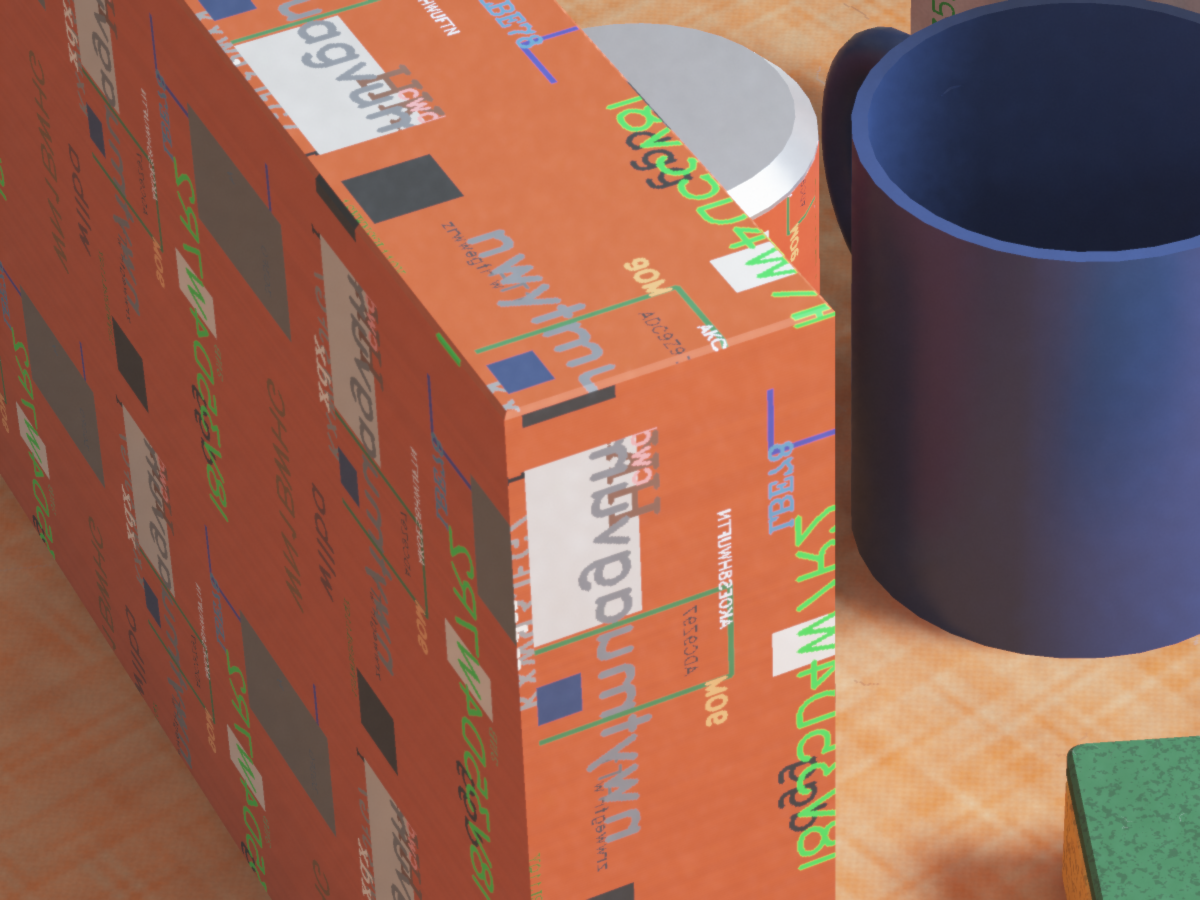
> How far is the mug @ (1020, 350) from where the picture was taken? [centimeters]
About 87.2 centimeters
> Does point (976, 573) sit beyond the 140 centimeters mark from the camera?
No
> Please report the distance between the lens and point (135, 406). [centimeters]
About 85.1 centimeters
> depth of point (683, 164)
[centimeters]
About 71.0 centimeters
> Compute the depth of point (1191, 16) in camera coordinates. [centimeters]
About 91.7 centimeters
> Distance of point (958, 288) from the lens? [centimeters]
About 87.1 centimeters
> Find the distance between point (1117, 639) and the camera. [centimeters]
About 91.4 centimeters
